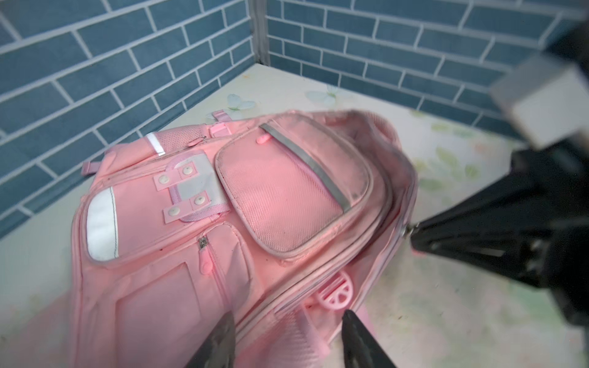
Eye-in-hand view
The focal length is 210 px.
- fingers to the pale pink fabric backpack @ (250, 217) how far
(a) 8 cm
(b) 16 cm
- b
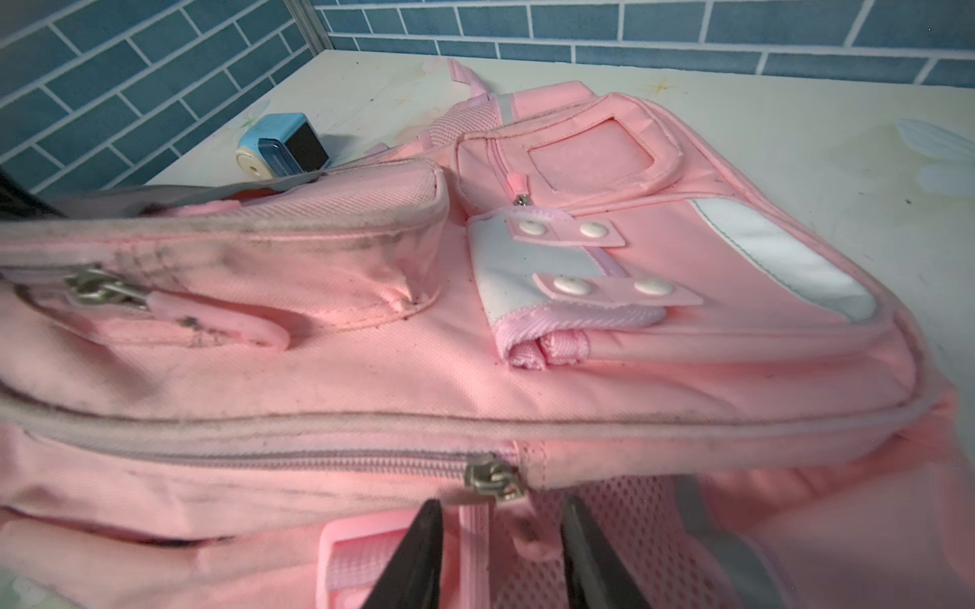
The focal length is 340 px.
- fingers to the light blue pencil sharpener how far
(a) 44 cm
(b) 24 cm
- a
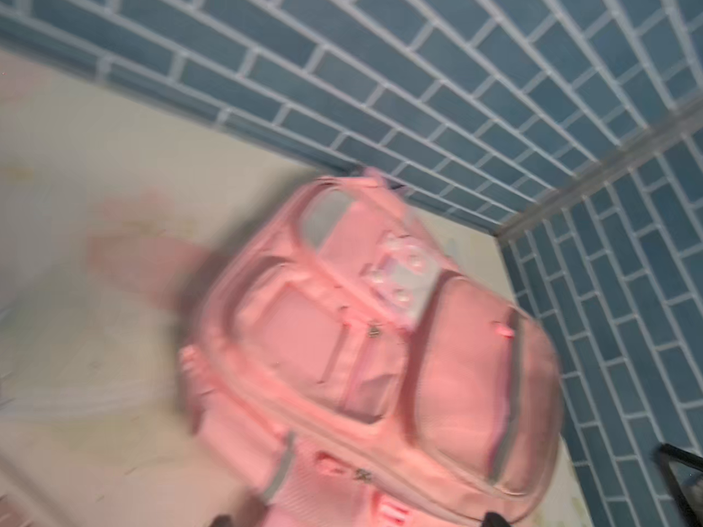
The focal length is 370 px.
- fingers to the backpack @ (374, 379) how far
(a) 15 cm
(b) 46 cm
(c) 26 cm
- c
